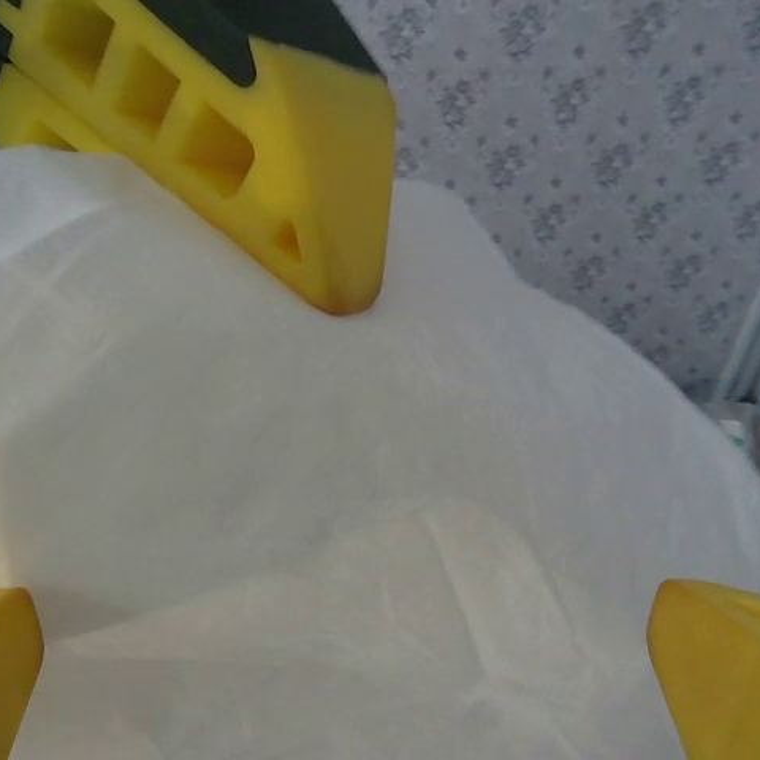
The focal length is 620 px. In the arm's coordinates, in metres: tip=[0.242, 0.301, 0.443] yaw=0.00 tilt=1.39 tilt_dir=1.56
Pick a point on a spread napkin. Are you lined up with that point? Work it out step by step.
Spread napkin: pixel (306, 475)
Going straight down, the gripper lands at: (346, 614)
Error right in the image ≈ -0.006 m
Error up in the image ≈ 0.009 m
Image right, in the arm's axes = (cos(yaw), sin(yaw)) = (cos(0.00), sin(0.00)) = (1.000, 0.000)
Image up, in the arm's axes = (-sin(yaw), cos(yaw)) = (0.000, 1.000)
Move = error right · image right + error up · image up = -0.006 · (1.000, 0.000) + 0.009 · (0.000, 1.000) = (-0.006, 0.009) m
New position = tip + move = (0.242, 0.301) + (-0.006, 0.009) = (0.236, 0.310) m
Length of the move = √((-0.006)² + 0.009²) = 0.011 m
Lined up (within 0.02 m)? 0.011 < 0.02, so yes
